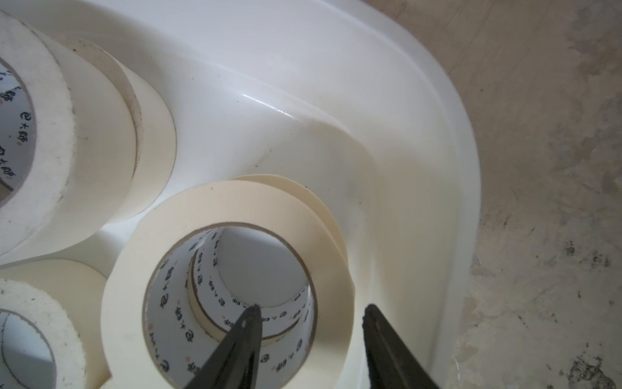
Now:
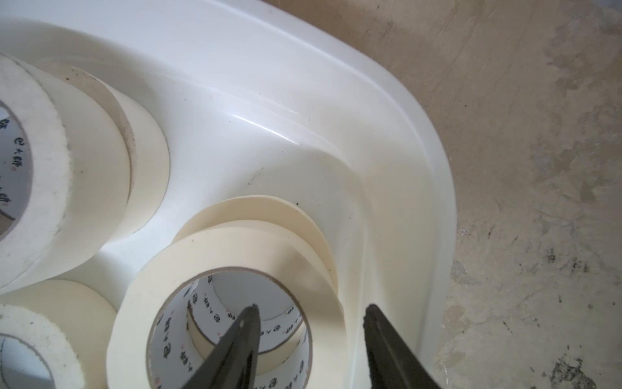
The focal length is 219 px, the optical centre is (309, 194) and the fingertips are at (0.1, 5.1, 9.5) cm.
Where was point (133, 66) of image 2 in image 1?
[141, 42]
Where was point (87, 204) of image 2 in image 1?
[92, 173]
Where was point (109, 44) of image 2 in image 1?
[117, 17]
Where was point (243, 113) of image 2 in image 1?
[251, 93]
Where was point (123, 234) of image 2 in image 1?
[127, 214]
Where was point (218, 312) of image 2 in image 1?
[223, 297]
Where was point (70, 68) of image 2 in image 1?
[78, 39]
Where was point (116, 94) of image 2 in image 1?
[123, 67]
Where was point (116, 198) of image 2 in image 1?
[121, 171]
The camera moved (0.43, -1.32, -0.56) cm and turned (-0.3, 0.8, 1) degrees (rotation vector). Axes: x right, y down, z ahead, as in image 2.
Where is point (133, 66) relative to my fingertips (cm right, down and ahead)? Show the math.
Same point in image 1: (141, 42)
Lens distortion: small
Corrected for the turn = (141, 42) rotated by (0.3, -0.8, -1) degrees = (133, 42)
Disparity in y = 42 − 66 = -24 px
Pixels from centre = 42 − 194 = -152 px
Depth = (focal length × move down − pixels from centre × move ahead) / disparity = (219 × (-1.32) − (-152) × (-0.56)) / (-24) = (-289.08 − 85.12) / (-24) = -374.2 / (-24) = 15.6 cm
Right of the camera ≈ -12.6 cm
Down from the camera ≈ -8.5 cm
From the fingertips = (right, down, depth) − fingertips = (-12.6, -8.5, 15.6) − (0.1, 5.1, 9.5) = (-12.7, -13.6, 6.1) cm
Would closing now pinch that exact spot? no
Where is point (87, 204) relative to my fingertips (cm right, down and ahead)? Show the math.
Same point in image 1: (92, 173)
Lens distortion: small
Corrected for the turn = (92, 173) rotated by (0.3, -0.8, -1) degrees = (85, 175)
Disparity in y = 175 − 204 = -29 px
Pixels from centre = 175 − 194 = -19 px
Depth = (focal length × move down − pixels from centre × move ahead) / disparity = (219 × (-1.32) − (-19) × (-0.56)) / (-29) = (-289.08 − 10.64) / (-29) = -299.72 / (-29) = 10.3 cm
Right of the camera = (x − centre x) × depth / focal length = (87 − 309) × 10.3 / 219 = -10.4 cm
Down from the camera = (y − centre y) × depth / focal length = (204 − 194) × 10.3 / 219 = 0.5 cm
From the fingertips = (right, down, depth) − fingertips = (-10.4, 0.5, 10.3) − (0.1, 5.1, 9.5) = (-10.5, -4.6, 0.8) cm
Would closing now pinch that exact spot? no
